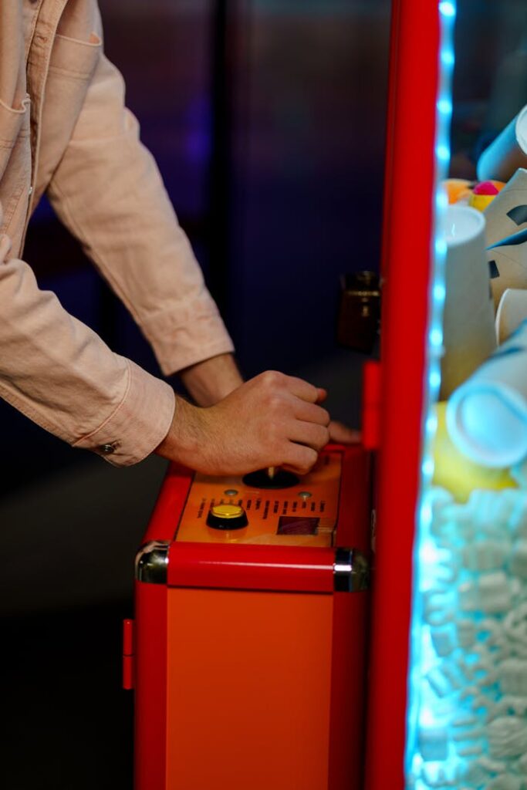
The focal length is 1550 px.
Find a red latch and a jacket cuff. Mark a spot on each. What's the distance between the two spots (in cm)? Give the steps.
Red latch: at (371, 405), depth ≈ 148.8 cm
Jacket cuff: at (134, 421), depth ≈ 180.3 cm
Offset across the image ≈ 25.5 cm
Depth offset = 180.3 − 148.8 = 31.5 cm
Straight-line distance = √(offset across the image² + depth offset²) = √(25.5² + 31.5²) = 40.5 cm
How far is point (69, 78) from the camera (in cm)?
206.3
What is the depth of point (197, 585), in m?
1.700
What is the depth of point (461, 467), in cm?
150.1
